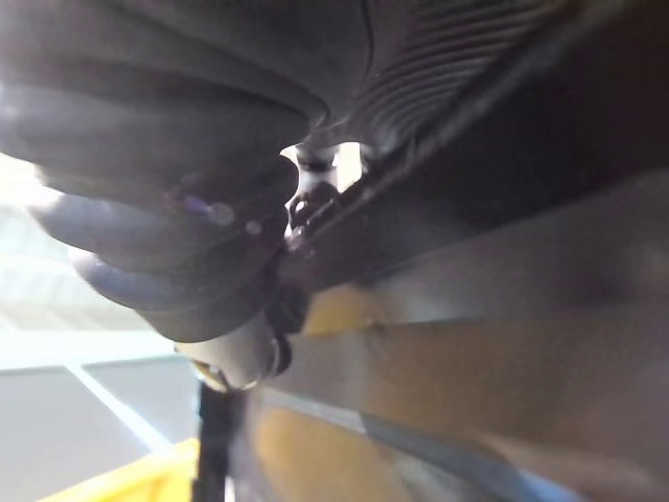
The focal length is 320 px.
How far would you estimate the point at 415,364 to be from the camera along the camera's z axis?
0.207 feet

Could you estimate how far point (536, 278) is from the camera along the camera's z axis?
0.146 ft

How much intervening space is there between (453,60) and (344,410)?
0.08 meters

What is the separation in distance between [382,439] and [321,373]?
2.7cm

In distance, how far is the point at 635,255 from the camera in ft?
0.12

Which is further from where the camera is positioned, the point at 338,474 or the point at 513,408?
the point at 338,474

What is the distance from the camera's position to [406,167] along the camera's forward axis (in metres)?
0.06

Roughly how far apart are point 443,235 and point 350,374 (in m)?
0.04

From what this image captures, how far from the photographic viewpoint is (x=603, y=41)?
0.118ft

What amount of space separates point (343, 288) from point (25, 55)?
68 mm

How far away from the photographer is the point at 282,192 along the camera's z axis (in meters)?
0.06

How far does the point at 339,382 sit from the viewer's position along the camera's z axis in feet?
0.28

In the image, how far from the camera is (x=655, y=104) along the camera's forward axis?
3.4 centimetres

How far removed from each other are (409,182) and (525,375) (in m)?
0.04

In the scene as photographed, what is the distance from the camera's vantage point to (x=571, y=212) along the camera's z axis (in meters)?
0.04

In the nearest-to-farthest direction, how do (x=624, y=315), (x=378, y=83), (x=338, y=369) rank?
(x=624, y=315), (x=378, y=83), (x=338, y=369)

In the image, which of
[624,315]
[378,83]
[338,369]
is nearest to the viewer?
[624,315]

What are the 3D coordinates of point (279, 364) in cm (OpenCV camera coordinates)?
(-1.6, 3.5, 11.0)

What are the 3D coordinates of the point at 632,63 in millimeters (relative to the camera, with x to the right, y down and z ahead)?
(34, -22, 34)

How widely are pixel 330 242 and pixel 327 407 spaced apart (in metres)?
0.05

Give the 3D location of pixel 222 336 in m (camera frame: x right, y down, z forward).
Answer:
(-0.030, 0.021, 0.092)

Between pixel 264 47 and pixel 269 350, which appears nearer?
pixel 264 47

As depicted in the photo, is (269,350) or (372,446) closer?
(372,446)
